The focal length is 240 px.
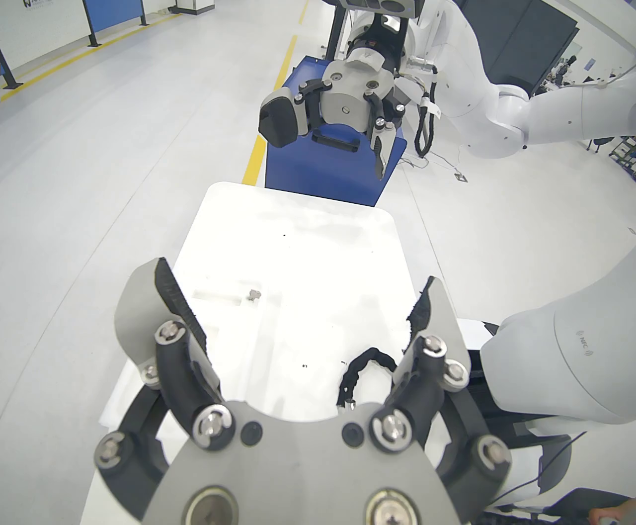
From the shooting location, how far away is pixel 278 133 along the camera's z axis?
10.44 inches

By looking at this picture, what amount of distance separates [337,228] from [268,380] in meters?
0.459

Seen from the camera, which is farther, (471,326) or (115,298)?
(115,298)

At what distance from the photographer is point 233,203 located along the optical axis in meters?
0.699

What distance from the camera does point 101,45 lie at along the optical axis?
2735 millimetres

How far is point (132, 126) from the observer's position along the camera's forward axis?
1839mm

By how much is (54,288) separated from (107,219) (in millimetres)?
457

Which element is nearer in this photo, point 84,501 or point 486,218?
point 84,501

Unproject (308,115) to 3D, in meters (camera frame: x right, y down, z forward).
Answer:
(0.004, -0.171, 0.264)

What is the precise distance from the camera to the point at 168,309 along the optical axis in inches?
3.44

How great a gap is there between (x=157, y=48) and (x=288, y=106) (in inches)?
166.34

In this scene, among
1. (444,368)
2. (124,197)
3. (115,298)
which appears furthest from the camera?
(124,197)

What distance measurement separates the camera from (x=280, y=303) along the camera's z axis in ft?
1.762

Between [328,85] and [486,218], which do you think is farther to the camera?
[486,218]

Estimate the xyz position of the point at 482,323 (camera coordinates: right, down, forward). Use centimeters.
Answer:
(73.9, 23.4, 95.7)

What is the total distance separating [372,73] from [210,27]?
17.949 ft

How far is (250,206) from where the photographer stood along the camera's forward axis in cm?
70.6

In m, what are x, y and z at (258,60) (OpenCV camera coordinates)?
(-0.626, -2.819, 3.115)

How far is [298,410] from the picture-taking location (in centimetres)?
41.4

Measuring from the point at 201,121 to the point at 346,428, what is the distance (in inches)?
100.47

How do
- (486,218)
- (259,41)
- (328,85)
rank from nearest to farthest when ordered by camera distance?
(328,85)
(486,218)
(259,41)

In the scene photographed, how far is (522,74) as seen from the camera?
10.131ft

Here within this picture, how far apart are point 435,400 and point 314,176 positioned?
0.802m
